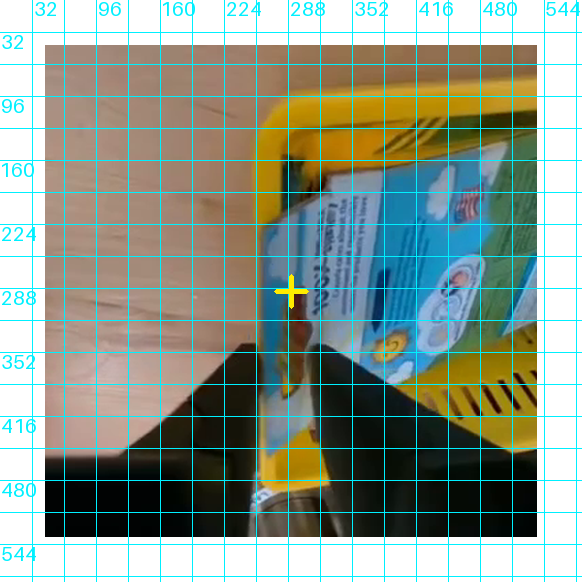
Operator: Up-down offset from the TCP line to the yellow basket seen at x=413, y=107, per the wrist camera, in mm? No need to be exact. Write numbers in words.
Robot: Fifty-nine millimetres up.
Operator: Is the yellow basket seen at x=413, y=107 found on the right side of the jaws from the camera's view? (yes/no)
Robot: Yes.
